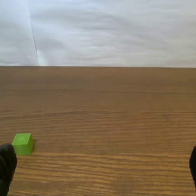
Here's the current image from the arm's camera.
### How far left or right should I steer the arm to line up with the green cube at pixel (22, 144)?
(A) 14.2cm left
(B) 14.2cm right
(A) 14.2cm left

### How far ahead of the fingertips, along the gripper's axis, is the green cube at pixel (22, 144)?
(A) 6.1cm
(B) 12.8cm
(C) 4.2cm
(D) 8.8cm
(B) 12.8cm

